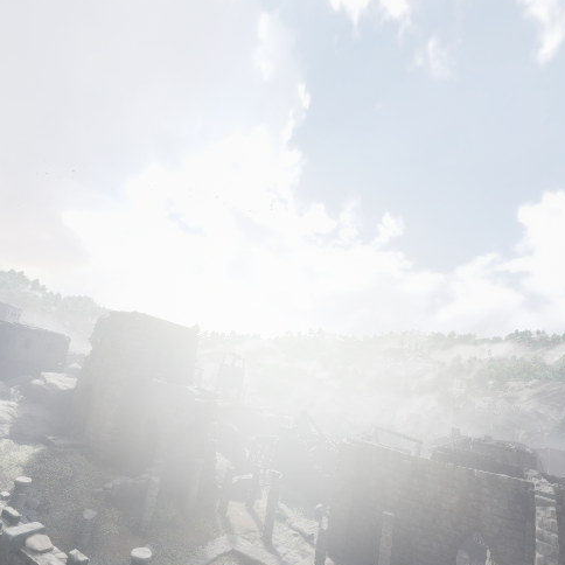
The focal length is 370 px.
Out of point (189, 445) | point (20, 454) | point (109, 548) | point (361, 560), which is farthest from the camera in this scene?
point (189, 445)

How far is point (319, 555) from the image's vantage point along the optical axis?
20.5 meters

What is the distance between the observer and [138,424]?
83.0 feet

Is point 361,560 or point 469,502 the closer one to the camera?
point 469,502

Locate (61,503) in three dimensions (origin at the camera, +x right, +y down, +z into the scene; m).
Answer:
(-11.17, 11.09, 17.76)

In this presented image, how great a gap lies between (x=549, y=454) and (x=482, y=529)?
63.2 metres

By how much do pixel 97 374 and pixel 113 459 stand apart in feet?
21.1

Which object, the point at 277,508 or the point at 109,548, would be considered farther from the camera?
the point at 277,508

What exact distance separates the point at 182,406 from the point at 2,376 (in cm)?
2305

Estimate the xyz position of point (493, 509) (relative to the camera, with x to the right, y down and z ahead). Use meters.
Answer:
(10.98, 11.96, 20.09)

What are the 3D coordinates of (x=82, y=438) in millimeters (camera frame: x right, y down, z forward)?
(-14763, 11398, 26153)

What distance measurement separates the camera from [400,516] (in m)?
21.8

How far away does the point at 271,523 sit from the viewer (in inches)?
878

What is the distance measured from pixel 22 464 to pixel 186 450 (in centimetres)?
941

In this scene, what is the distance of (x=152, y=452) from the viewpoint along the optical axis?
27784 mm

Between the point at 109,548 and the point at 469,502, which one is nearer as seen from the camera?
the point at 109,548

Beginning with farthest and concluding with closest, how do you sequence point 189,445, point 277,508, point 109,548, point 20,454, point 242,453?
point 242,453 → point 277,508 → point 189,445 → point 20,454 → point 109,548

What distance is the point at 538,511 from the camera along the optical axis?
651 inches

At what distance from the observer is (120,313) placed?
1122 inches

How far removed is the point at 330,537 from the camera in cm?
2292

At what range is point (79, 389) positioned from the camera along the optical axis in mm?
28266

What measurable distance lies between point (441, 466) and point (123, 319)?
23747 mm

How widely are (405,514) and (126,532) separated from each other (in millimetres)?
15408
